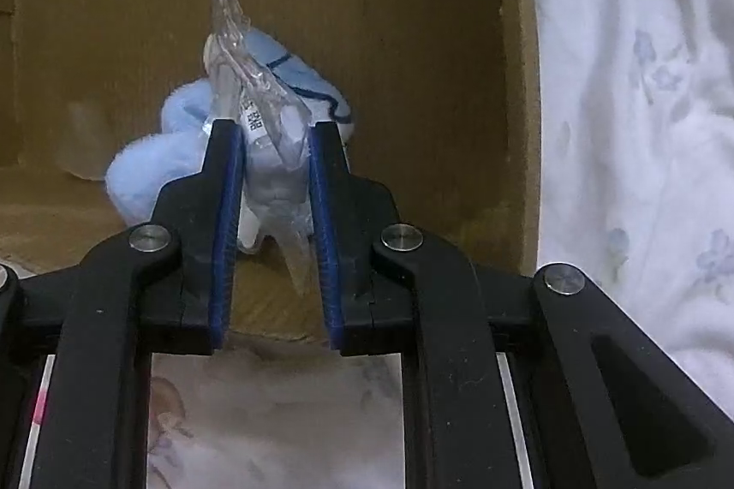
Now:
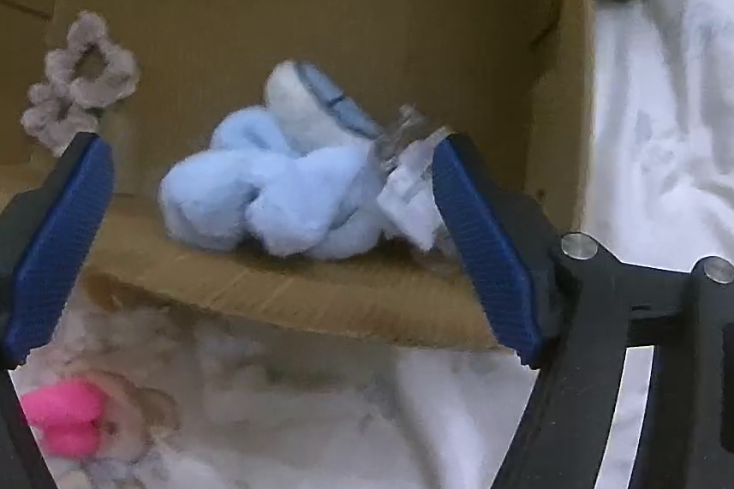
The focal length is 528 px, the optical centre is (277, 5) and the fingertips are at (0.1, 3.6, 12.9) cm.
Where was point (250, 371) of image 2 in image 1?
[235, 358]
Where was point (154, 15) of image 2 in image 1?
out of view
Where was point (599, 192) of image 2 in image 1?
[595, 130]
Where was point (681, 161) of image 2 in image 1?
[692, 84]
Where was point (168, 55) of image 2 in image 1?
[127, 34]
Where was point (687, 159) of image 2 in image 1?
[699, 81]
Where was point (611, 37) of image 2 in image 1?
out of view
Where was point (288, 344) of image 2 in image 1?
[251, 339]
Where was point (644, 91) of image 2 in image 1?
[641, 5]
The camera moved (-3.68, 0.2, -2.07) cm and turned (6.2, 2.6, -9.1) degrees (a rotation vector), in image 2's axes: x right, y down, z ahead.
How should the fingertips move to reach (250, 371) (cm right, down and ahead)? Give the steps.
Same point in image 1: (235, 358)
Lens distortion: too large to triangulate
Estimated depth ≈ 19.4 cm
Right of the camera ≈ -1.2 cm
Down from the camera ≈ 16.4 cm
Offset = (right, down, depth) - fingertips = (-1.2, 16.4, 19.4) - (0.1, 3.6, 12.9) = (-1.3, 12.8, 6.5) cm
Between the fingers? no
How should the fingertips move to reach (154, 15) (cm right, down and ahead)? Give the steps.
Same point in image 1: out of view, so can't triangulate
Estimated depth ≈ 28.5 cm
Right of the camera = (x - centre x) × depth / focal length = (154 - 277) × 28.5 / 528 = -6.6 cm
Down from the camera = (y - centre y) × depth / focal length = (15 - 5) × 28.5 / 528 = 0.5 cm
Offset = (right, down, depth) - fingertips = (-6.6, 0.5, 28.5) - (0.1, 3.6, 12.9) = (-6.7, -3.1, 15.6) cm
Between the fingers? no
